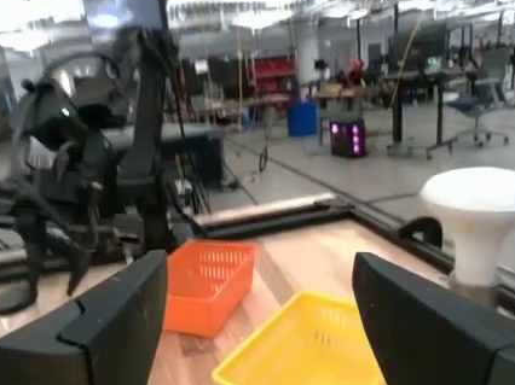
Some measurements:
**Does aligning the hand with the yellow basket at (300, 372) involve moving right? Write 1 for yes and 0 for no.**
1

**Along the approach direction, how far is the yellow basket past the fingertips? In inches, please. Roughly is fine.**
8

**Point the gripper at the yellow basket: going by the camera picture, up or down?**
down

